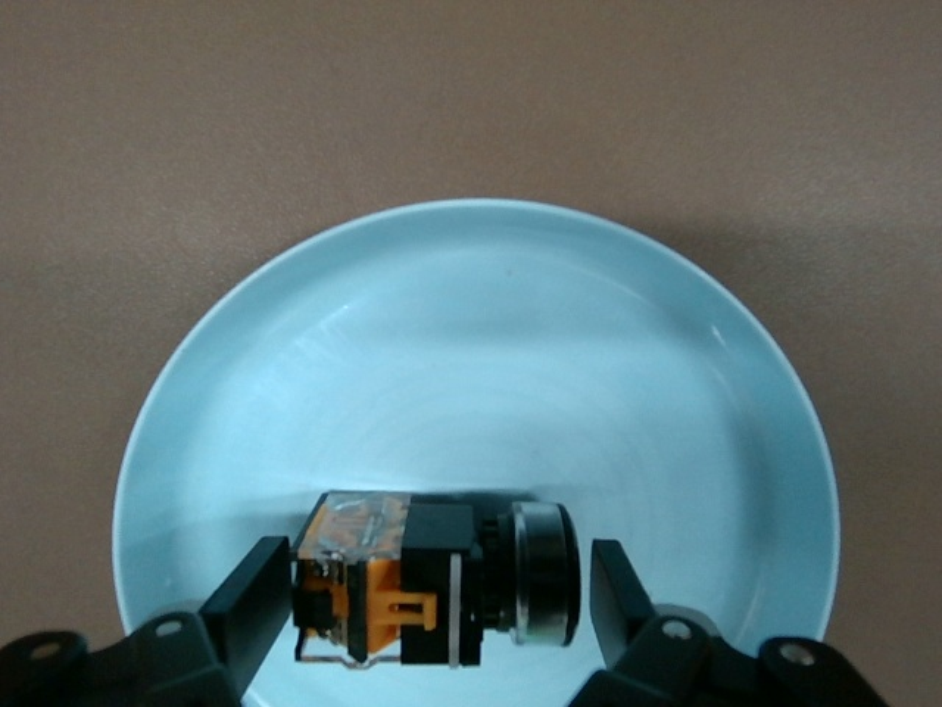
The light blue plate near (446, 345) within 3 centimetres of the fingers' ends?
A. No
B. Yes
A.

